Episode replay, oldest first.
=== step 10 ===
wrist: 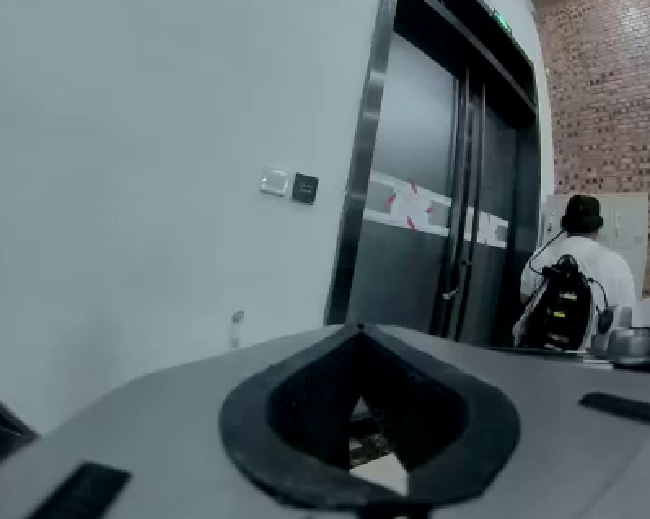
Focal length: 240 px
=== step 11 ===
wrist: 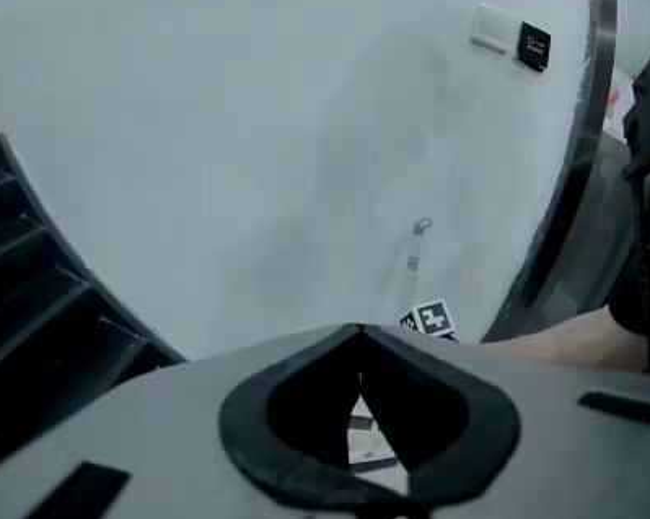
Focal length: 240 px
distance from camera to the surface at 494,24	28.1 cm.
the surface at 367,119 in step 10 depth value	85.6 cm.
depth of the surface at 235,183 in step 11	50.9 cm.
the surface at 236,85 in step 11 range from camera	40.8 cm.
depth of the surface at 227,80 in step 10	64.5 cm.
